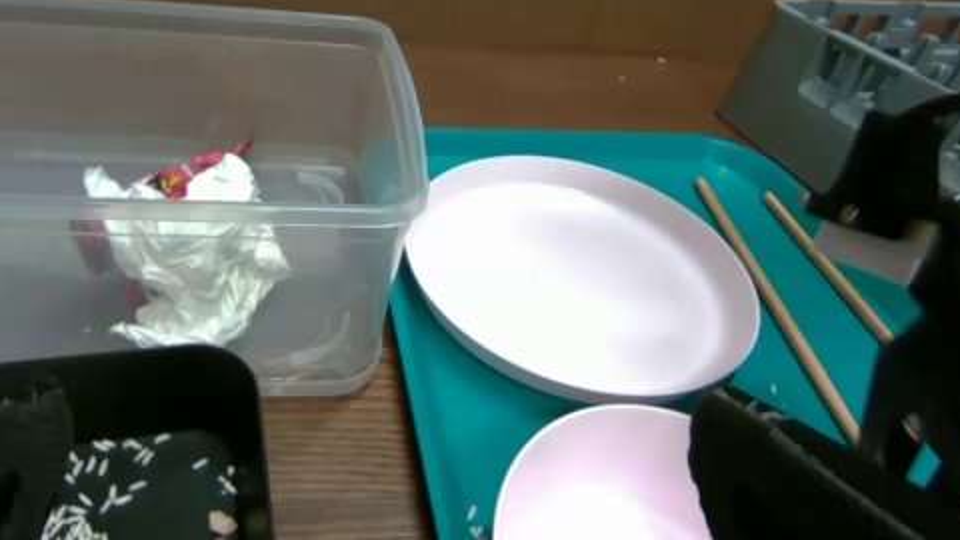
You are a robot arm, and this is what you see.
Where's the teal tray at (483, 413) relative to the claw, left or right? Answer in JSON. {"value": "right"}
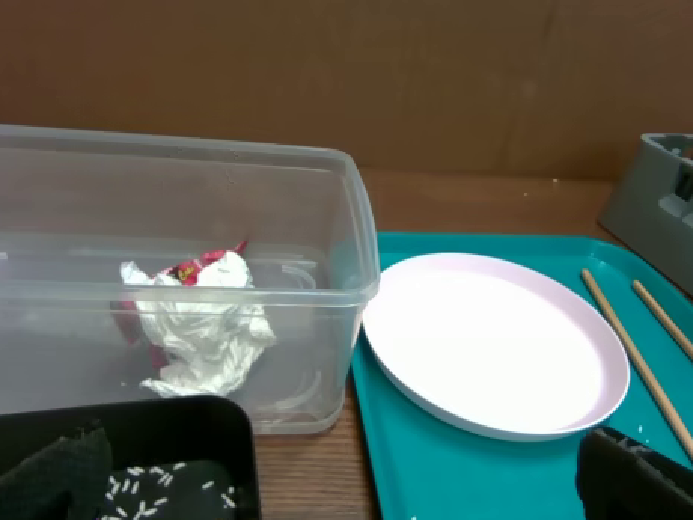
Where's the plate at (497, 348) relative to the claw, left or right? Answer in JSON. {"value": "right"}
